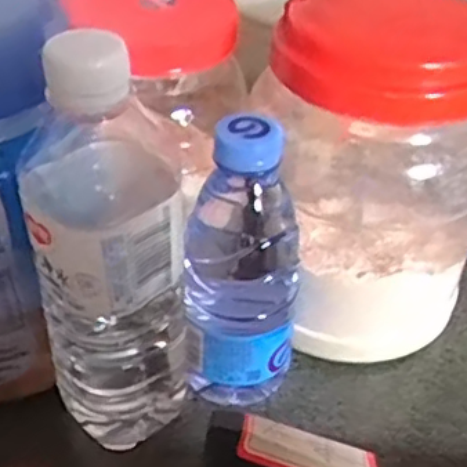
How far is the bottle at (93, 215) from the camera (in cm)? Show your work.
Opposite edges: (80, 29), (126, 451)
True span ~ 19.8 cm
Span in pixels = sqrt((126 - 80)**2 + (451 - 29)**2) = 424 px
Focal length ~ 770 px
Distance = focal length * true span / span in pixels = 770 * 19.8 / 424 = 36.0 cm
